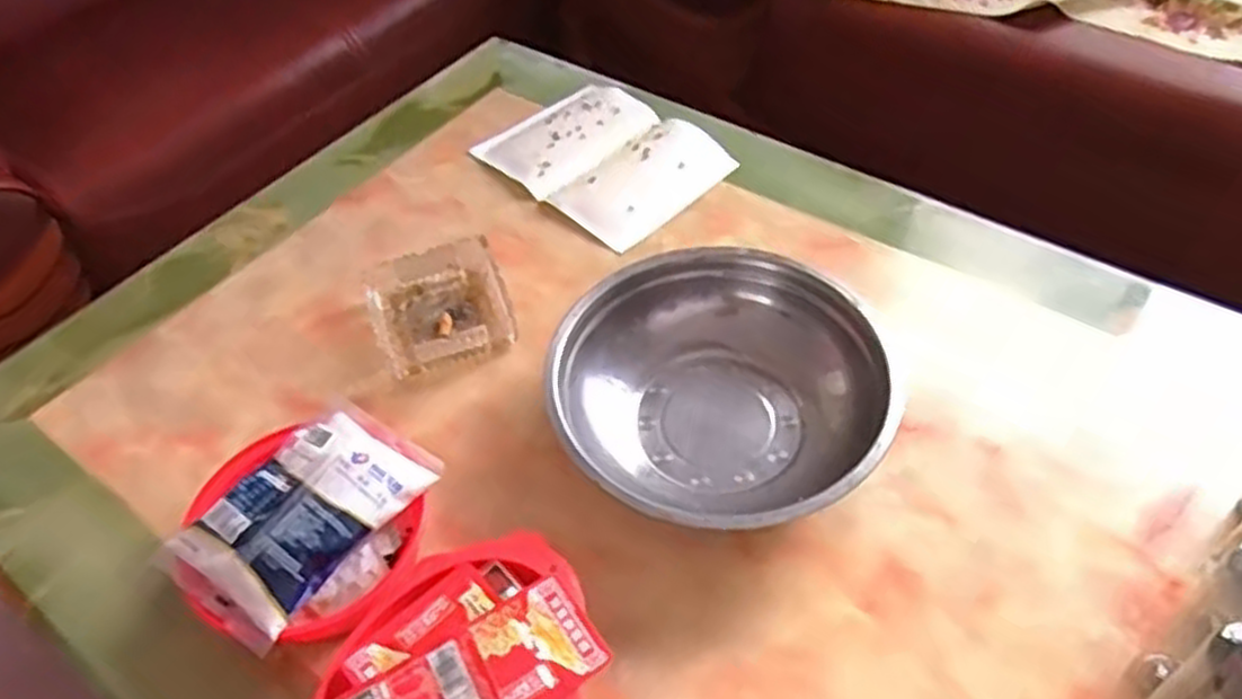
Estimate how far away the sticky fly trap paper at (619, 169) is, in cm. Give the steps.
Endpoints: (469, 150), (738, 167)
True size: about 29.0 cm
Size in the image = sqrt((738 - 469)^2 + (167 - 150)^2) = 270 px
Focal length: about 870 px
Depth = focal length * true size / size in the image = 870 * 29.0 / 270 = 93.4 cm
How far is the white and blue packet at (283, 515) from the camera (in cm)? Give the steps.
Endpoints: (193, 605), (402, 439)
True size: about 18.6 cm
Size in the image = sqrt((402 - 193)^2 + (605 - 439)^2) = 267 px
Depth = focal length * true size / size in the image = 870 * 18.6 / 267 = 60.6 cm
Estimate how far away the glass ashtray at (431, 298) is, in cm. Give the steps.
Endpoints: (372, 328), (507, 290)
True size: about 12.9 cm
Size in the image = sqrt((507 - 372)^2 + (328 - 290)^2) = 140 px
Depth = focal length * true size / size in the image = 870 * 12.9 / 140 = 80.2 cm
